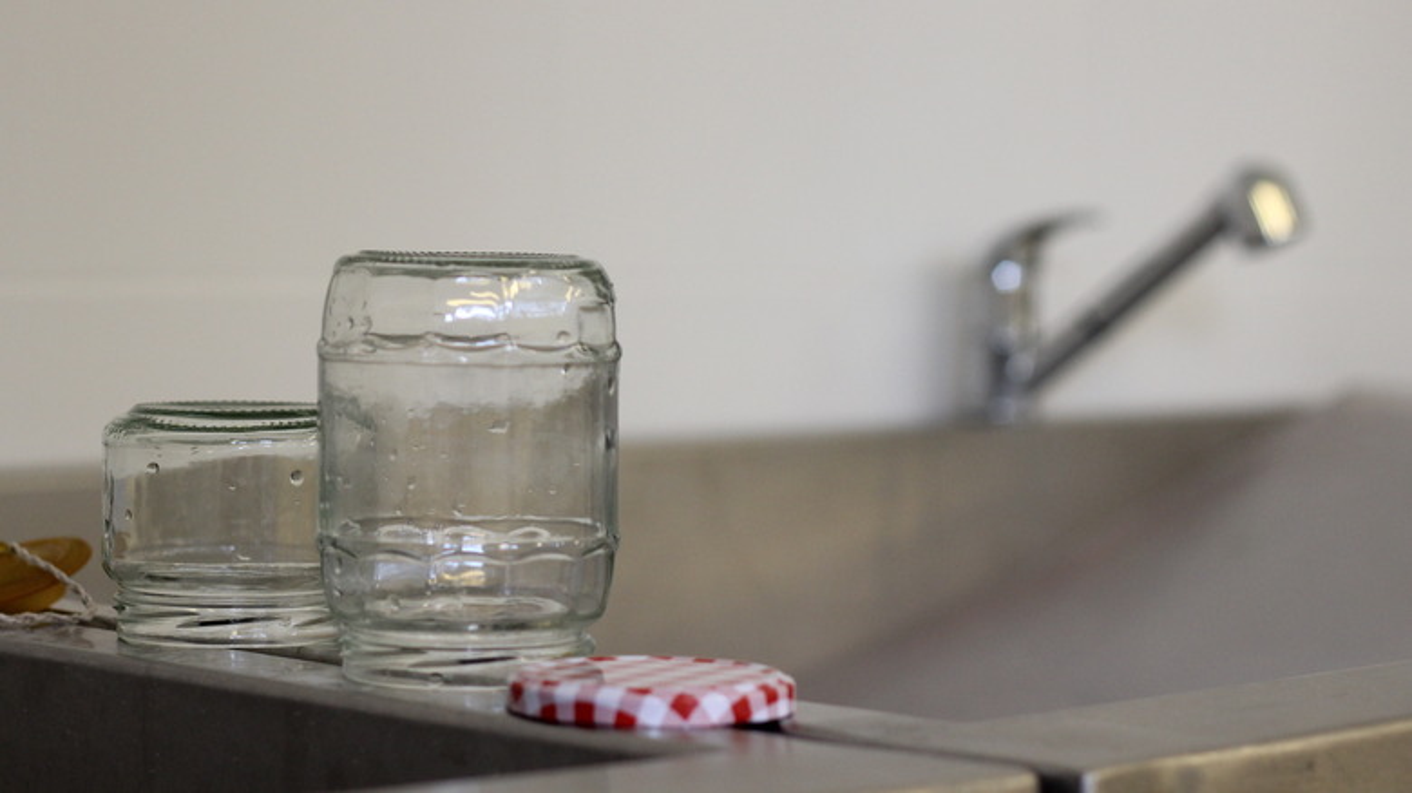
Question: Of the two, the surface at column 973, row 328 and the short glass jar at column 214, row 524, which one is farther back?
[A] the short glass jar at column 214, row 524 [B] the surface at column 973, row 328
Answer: B

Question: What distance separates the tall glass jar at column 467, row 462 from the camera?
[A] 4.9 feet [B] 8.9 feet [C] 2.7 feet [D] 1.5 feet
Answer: C

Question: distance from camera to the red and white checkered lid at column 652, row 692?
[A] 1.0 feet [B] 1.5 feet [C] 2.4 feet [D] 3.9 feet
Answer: C

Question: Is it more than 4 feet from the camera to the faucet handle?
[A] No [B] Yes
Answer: B

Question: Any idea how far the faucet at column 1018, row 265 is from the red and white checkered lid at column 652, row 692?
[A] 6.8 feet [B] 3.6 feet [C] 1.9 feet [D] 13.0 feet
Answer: B

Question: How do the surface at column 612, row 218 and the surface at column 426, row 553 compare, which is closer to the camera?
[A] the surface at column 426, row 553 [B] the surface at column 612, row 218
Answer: A

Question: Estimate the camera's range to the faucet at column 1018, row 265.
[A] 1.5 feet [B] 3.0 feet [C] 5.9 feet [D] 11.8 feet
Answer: C

